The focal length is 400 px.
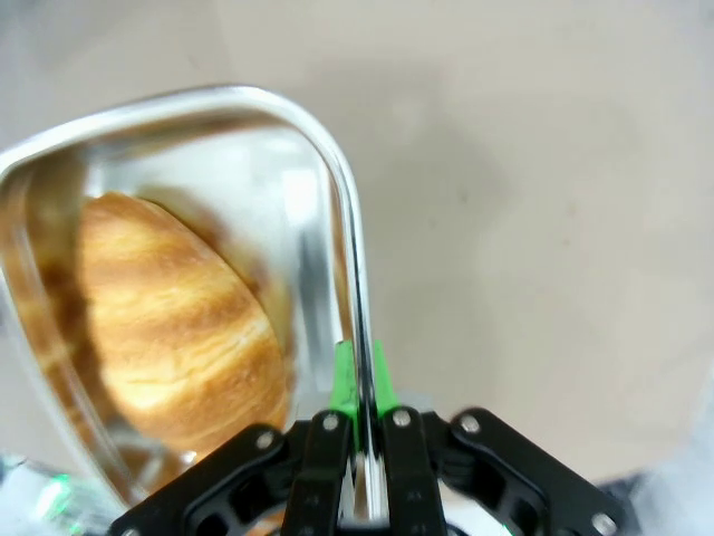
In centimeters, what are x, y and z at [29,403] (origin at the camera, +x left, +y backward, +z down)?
(35.8, -32.3, 13.9)

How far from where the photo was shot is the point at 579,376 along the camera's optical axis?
0.965 ft

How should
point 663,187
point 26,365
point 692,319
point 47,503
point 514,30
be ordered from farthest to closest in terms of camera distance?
point 47,503
point 26,365
point 692,319
point 663,187
point 514,30

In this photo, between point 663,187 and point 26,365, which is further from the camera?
point 26,365

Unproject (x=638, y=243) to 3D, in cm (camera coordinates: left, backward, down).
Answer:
(-21.3, -25.5, -2.5)

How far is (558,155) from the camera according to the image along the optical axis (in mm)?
236

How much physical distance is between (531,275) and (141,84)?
29.6 centimetres

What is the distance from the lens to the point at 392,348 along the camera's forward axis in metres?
0.28

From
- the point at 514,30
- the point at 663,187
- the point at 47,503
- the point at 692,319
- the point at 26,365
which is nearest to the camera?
the point at 514,30

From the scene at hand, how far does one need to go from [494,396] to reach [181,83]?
321 mm

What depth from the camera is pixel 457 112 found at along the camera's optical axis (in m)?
0.23

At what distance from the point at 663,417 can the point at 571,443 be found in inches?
4.50

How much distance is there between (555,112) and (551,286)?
12.1 centimetres

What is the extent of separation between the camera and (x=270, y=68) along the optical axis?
22.1cm

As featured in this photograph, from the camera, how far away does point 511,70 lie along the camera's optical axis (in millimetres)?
219

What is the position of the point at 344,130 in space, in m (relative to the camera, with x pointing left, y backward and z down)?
(0.008, -0.235, -0.088)

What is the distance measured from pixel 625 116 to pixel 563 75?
0.185 ft

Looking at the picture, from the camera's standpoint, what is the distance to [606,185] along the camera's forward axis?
242 millimetres

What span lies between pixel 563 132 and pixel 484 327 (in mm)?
146

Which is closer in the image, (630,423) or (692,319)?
(692,319)

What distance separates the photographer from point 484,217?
0.25 metres

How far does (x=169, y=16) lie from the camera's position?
0.677ft

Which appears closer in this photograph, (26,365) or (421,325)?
(421,325)
